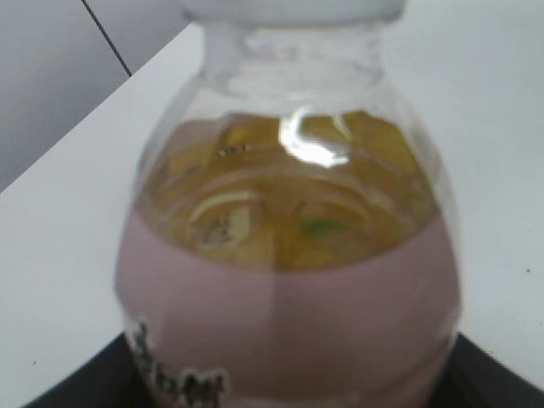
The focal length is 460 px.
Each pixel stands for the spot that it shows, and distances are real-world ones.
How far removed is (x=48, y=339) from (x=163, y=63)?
1.045 ft

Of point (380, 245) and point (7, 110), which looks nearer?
point (380, 245)

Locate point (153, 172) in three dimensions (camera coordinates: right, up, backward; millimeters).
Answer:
(-100, 27, -387)

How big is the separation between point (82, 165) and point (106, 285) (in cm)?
15.2

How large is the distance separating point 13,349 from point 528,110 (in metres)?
0.384

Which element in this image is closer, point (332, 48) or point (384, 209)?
point (384, 209)

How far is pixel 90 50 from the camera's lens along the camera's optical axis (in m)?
0.540

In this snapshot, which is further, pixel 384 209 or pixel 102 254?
pixel 102 254

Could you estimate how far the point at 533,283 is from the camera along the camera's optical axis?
0.791ft

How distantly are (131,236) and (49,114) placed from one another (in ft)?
0.855

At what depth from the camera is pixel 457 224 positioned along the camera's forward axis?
275mm

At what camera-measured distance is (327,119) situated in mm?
363

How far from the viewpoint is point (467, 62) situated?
0.362 m

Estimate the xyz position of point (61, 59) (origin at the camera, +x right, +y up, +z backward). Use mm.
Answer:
(-236, 162, -516)

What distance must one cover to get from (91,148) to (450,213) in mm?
331

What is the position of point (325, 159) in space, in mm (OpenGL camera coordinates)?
(39, 33, -334)

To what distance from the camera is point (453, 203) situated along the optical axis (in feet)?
0.936

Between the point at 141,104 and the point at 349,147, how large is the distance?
0.242m

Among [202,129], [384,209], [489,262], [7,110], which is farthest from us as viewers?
[7,110]

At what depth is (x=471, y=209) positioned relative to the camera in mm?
279

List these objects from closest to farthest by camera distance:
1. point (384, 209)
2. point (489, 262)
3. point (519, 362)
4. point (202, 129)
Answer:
point (519, 362) < point (489, 262) < point (384, 209) < point (202, 129)

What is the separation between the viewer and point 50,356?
0.993ft

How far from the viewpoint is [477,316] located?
0.785 feet
